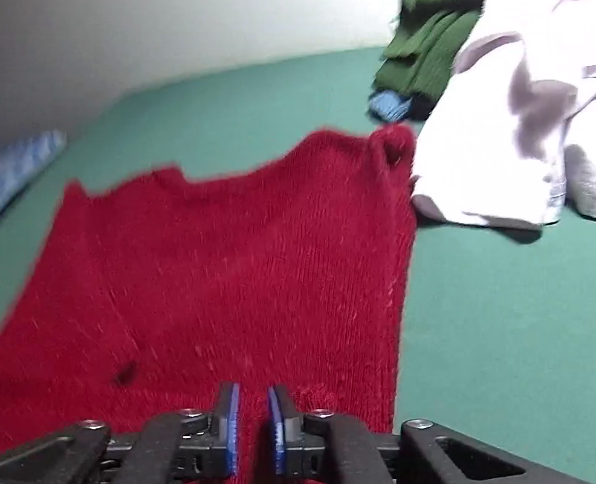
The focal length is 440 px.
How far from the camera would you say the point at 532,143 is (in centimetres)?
24.3

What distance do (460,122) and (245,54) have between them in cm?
40.0

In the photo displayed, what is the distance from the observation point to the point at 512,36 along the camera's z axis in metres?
0.27

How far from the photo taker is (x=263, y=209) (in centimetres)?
30.3

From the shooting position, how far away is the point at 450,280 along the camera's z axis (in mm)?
237

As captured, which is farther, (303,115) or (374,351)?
(303,115)

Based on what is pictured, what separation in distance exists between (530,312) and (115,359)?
21.7 cm

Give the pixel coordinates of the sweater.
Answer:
(228,264)

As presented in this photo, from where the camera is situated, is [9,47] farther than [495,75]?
Yes

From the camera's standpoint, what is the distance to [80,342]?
0.760 feet

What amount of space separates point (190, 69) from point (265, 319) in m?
0.53

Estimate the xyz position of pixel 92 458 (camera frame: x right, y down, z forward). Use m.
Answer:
(-0.037, 0.039, 0.069)

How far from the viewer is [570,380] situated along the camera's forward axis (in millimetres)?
174

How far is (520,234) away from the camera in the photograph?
0.813ft

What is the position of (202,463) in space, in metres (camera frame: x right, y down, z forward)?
(-0.019, 0.046, 0.086)

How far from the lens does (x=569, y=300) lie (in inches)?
8.09

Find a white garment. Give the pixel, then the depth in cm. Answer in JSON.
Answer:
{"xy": [560, 132], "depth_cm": 23.6}

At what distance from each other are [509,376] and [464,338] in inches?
1.21

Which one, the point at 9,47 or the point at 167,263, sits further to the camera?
the point at 9,47
